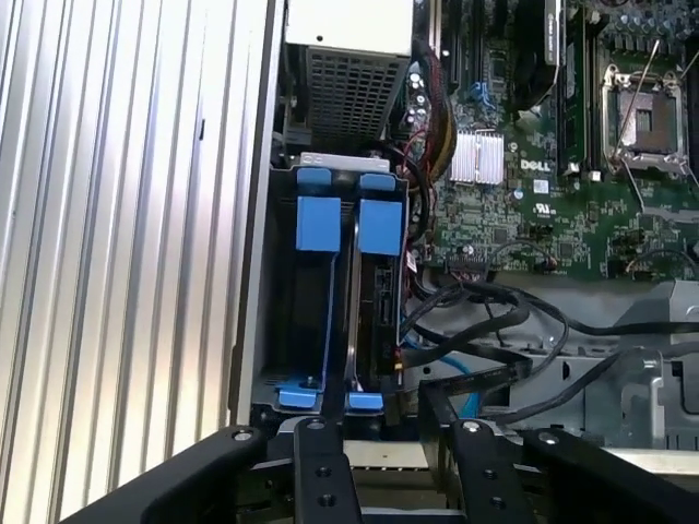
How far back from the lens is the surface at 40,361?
The depth is 32.8 cm.

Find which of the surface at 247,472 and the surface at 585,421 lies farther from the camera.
The surface at 585,421 is further.

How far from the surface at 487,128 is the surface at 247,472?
That's roughly 34.1 cm.

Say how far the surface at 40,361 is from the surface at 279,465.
approx 32.0 cm

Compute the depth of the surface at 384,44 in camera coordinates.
20.9 cm.

